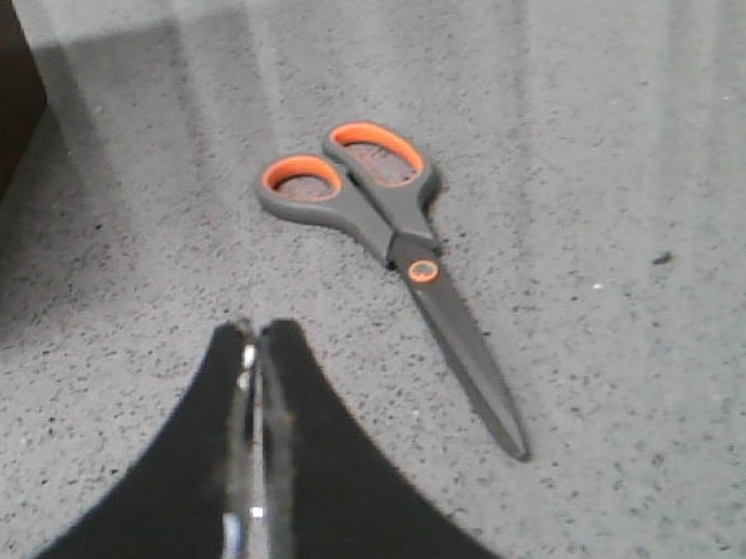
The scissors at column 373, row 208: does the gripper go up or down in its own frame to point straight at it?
It's down.
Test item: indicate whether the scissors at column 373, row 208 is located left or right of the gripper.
Right, no doubt.
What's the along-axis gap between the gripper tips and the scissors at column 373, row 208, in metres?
It's 0.218 metres.
